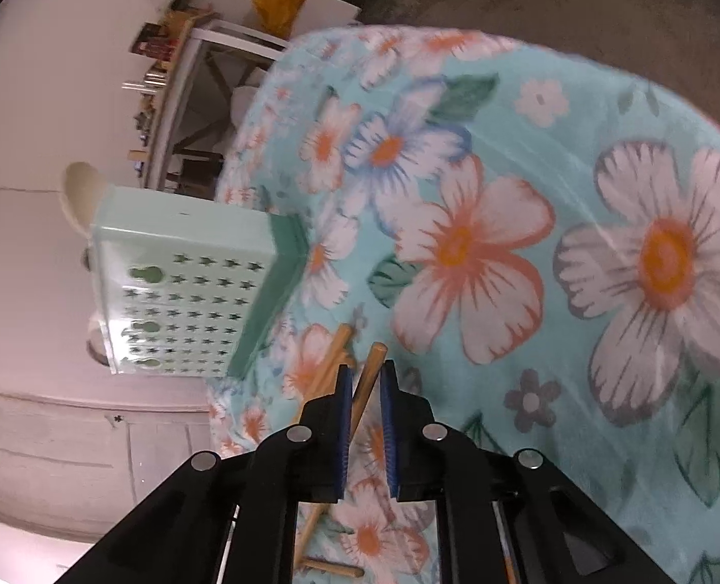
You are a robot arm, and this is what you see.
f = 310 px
<question>Is pixel (342, 378) farther from the camera than pixel (226, 301)?
[A] Yes [B] No</question>
<answer>B</answer>
<question>Is pixel (489, 280) farther from the camera than pixel (600, 264)?
[A] No [B] Yes</question>
<answer>B</answer>
<question>Is pixel (247, 370) farther from the camera than pixel (479, 284)?
[A] Yes [B] No</question>
<answer>A</answer>
<question>what's the real distance pixel (181, 413) to pixel (226, 301)
[A] 37.9 inches [B] 75.5 inches</question>
<answer>B</answer>
<question>What is the true 3D distance from pixel (600, 264) to pixel (479, 284)?
[A] 0.9 inches [B] 0.5 inches [C] 1.6 inches</question>
<answer>C</answer>
